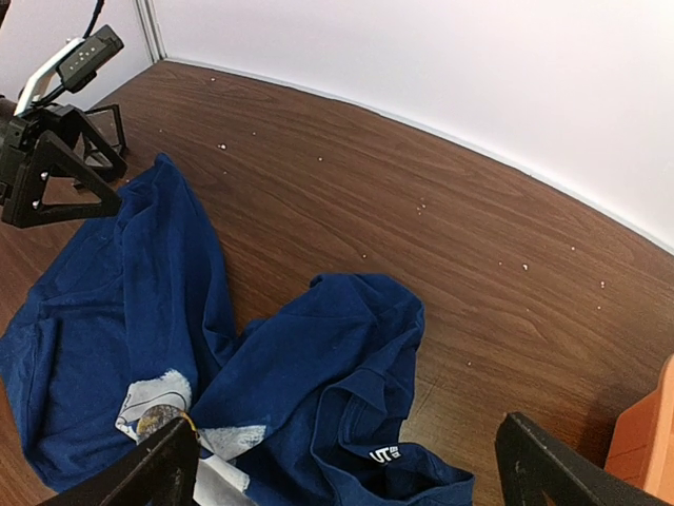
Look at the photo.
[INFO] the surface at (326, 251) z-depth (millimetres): 367
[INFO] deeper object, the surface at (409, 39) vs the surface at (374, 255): surface at (409, 39)
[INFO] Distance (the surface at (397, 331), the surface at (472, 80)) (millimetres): 349
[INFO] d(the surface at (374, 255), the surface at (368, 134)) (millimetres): 201
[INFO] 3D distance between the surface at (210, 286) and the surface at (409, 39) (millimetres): 402
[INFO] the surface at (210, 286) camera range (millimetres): 327
